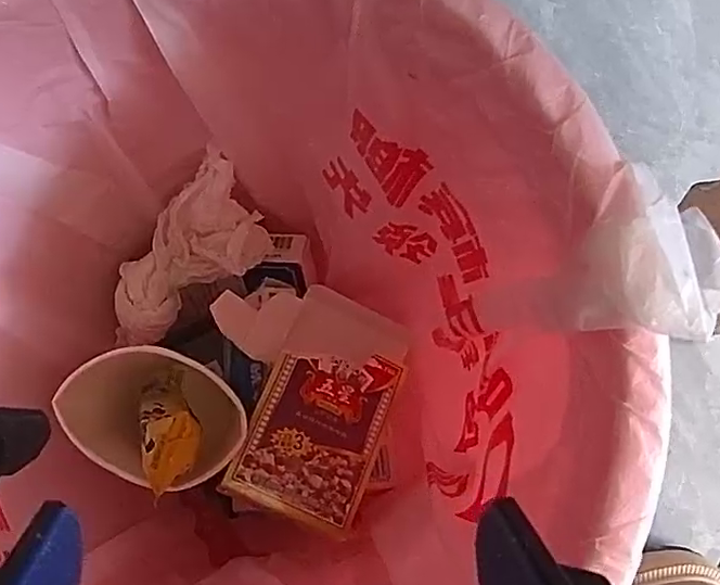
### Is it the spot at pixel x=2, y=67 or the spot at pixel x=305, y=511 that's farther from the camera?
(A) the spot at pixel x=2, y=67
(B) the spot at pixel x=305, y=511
B

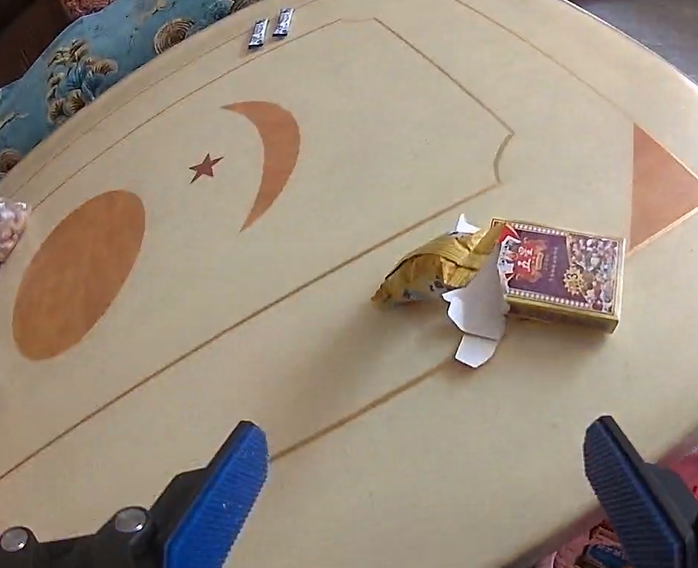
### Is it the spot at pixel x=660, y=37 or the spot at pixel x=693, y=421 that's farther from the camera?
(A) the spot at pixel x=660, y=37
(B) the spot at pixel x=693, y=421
A

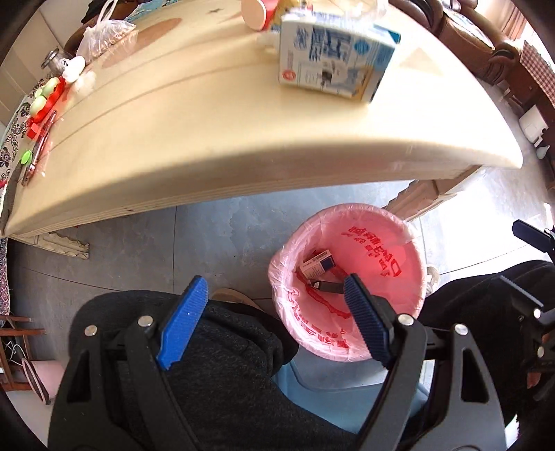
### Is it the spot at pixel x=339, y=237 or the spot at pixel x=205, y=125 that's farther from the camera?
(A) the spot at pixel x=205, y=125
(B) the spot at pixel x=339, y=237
B

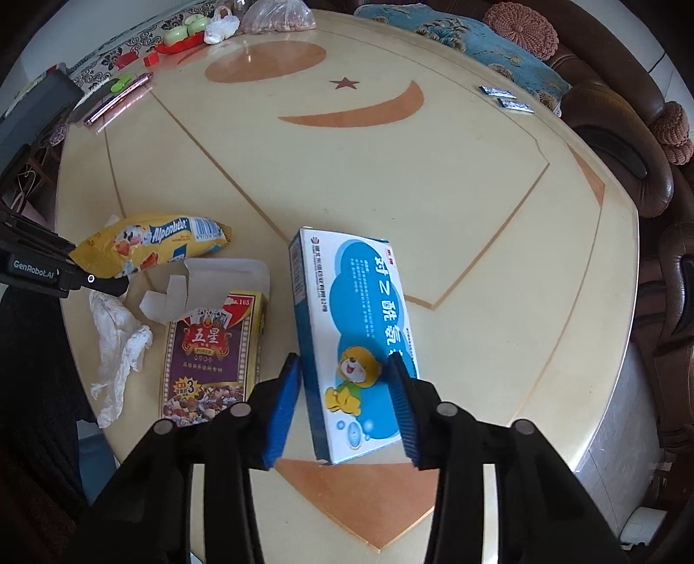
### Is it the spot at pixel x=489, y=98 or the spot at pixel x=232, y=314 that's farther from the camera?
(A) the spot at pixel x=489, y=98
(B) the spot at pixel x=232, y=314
A

